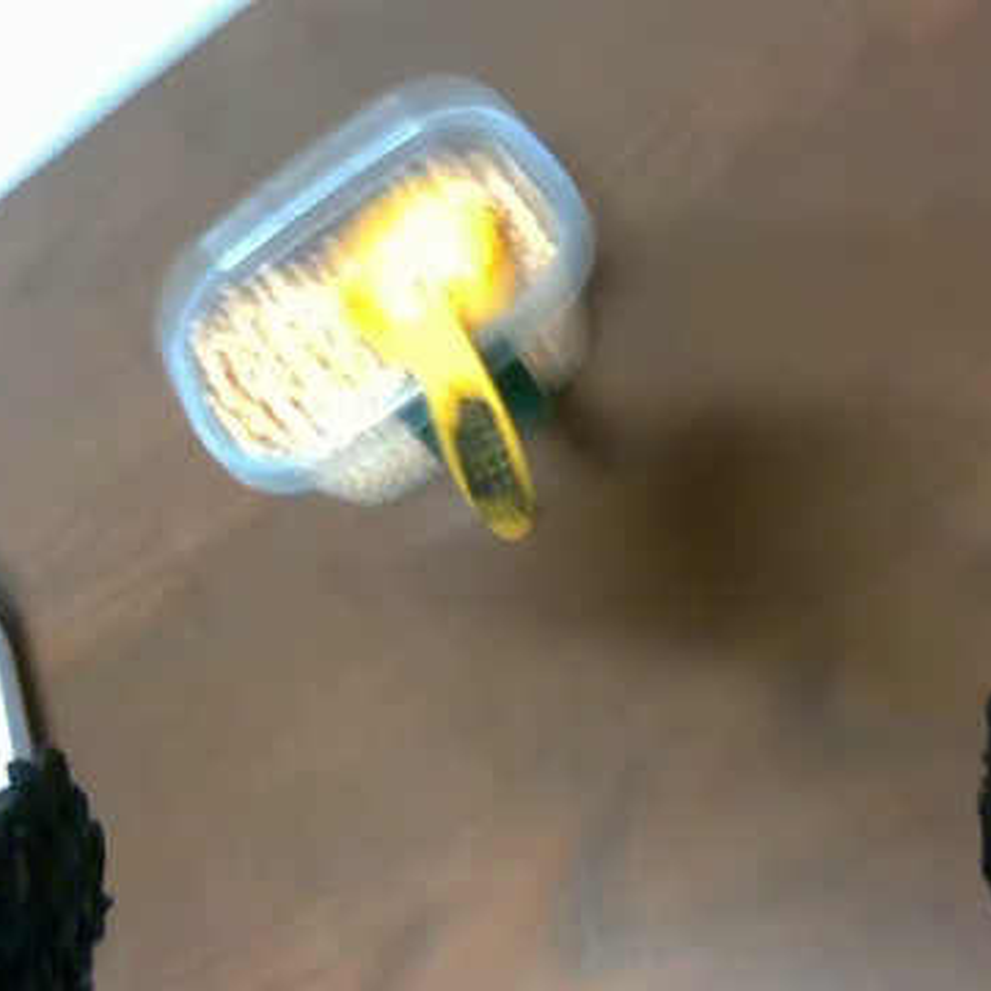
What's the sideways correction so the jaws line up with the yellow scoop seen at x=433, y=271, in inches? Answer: left by 1.1
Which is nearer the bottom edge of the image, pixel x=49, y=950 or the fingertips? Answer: pixel x=49, y=950
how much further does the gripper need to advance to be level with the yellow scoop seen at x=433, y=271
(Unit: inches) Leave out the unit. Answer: 10.5
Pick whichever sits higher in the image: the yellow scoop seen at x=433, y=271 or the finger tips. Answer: the yellow scoop seen at x=433, y=271
